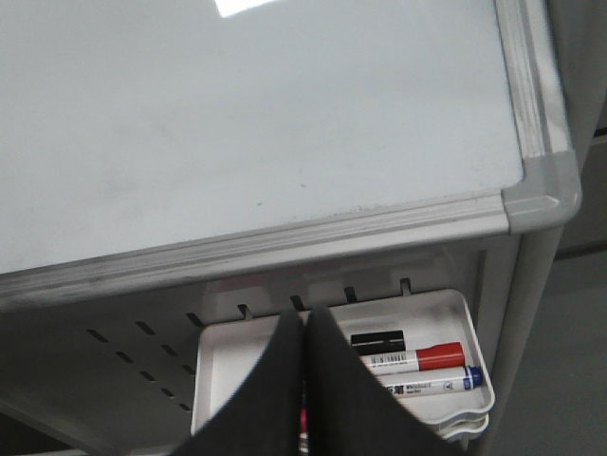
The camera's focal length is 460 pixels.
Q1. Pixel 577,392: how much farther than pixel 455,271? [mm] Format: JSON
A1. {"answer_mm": 703}

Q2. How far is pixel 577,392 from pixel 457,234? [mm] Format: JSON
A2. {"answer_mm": 1040}

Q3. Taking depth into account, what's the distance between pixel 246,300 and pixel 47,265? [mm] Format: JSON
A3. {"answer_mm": 142}

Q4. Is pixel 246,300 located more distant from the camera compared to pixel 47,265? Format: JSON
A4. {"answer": true}

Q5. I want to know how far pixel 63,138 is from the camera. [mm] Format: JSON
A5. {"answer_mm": 220}

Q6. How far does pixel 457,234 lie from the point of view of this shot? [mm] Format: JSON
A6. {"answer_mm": 199}

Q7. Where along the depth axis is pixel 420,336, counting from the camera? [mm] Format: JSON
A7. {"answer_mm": 334}

